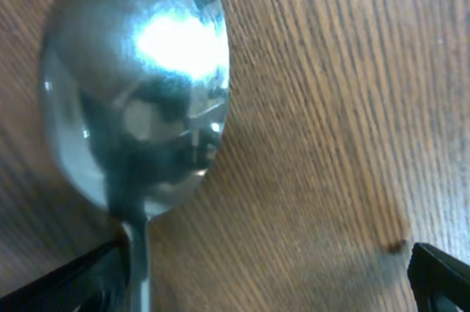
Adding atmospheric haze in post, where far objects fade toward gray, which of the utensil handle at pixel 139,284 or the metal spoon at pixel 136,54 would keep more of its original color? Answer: the metal spoon
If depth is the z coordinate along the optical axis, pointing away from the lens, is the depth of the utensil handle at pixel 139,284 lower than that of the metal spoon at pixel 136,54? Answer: no
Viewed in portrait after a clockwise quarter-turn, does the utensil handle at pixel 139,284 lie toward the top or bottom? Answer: top
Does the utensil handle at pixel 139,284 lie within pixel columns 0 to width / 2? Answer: yes
